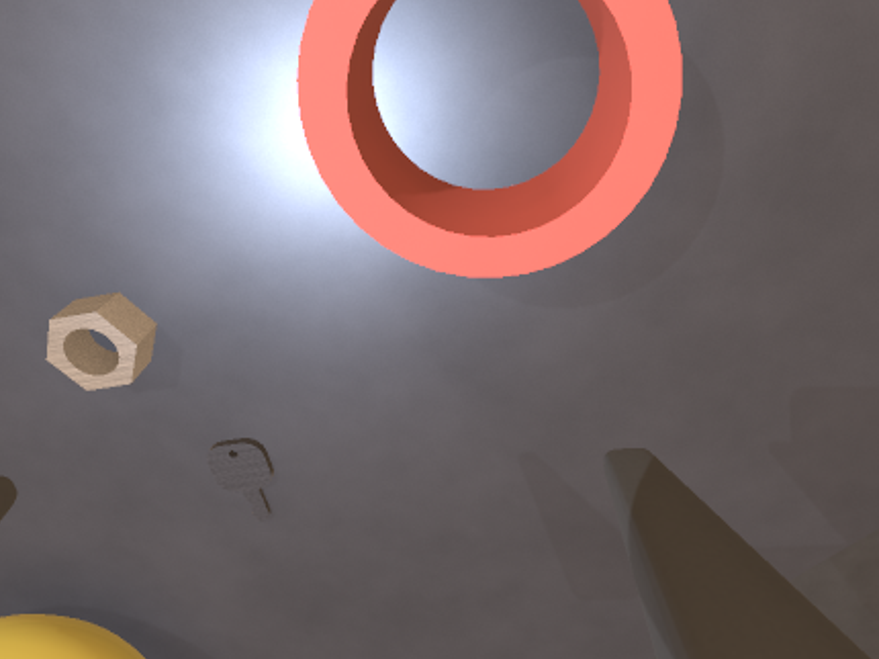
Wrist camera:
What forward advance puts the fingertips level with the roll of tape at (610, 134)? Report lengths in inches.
4.5 inches.
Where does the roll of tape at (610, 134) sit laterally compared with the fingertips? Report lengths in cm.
Right by 6.7 centimetres.
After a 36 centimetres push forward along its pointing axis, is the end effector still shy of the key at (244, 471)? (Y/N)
N.
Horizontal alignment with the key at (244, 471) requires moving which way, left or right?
Left.
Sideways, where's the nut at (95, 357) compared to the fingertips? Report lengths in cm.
Left by 12.4 centimetres.
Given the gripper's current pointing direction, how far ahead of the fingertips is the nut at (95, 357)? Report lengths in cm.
14.5 centimetres.
